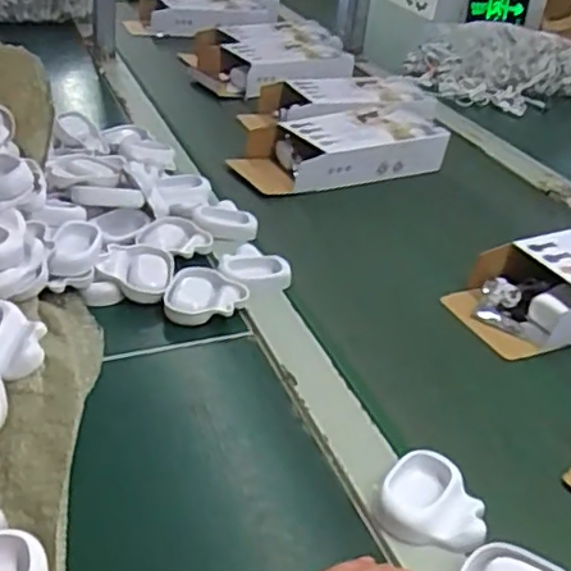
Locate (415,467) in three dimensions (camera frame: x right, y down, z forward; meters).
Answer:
(0.079, 0.110, 0.445)

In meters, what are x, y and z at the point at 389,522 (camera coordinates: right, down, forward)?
(0.059, 0.133, 0.415)

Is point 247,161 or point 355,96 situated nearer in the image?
point 247,161

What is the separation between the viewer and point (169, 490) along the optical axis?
42.6cm

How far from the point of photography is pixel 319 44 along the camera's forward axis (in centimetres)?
108.4

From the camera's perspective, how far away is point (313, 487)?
443 millimetres

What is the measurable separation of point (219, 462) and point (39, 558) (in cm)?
11.9

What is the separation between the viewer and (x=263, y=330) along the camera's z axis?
55.6 centimetres

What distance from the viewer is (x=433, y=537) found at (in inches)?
16.09

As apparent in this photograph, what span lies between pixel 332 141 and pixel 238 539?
46.8 cm

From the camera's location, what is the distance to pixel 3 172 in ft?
1.939

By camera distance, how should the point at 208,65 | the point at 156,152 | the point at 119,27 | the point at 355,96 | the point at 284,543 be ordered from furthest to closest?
the point at 119,27 > the point at 208,65 > the point at 355,96 > the point at 156,152 > the point at 284,543

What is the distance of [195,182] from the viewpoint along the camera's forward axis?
0.716m

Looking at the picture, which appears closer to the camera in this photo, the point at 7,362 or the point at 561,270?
the point at 7,362

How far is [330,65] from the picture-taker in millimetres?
1028

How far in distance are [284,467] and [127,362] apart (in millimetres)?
144

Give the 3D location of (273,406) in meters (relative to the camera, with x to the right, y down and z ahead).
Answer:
(-0.008, 0.081, 0.493)

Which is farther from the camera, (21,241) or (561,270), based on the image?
(561,270)

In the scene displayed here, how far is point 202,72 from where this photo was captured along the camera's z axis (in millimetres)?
1041

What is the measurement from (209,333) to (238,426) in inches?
3.79

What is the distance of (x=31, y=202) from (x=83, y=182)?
6.8cm

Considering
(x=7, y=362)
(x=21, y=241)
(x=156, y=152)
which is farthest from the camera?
(x=156, y=152)

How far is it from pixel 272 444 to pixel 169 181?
0.349m
